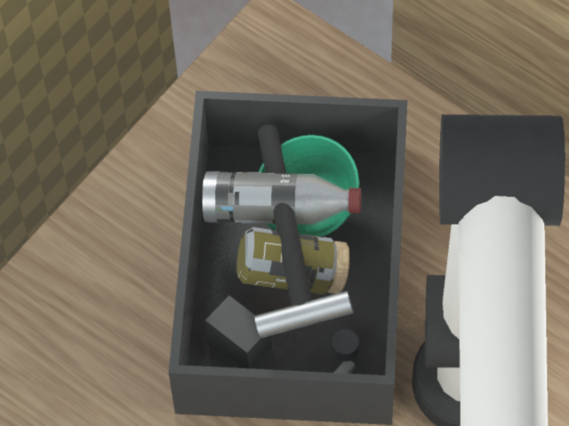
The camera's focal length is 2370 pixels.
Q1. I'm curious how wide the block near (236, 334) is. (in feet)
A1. 0.3ft.

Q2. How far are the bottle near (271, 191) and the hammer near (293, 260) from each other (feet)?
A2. 0.3ft.

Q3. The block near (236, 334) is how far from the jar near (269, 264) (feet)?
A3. 0.3ft.

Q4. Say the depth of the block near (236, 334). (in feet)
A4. 9.3ft.

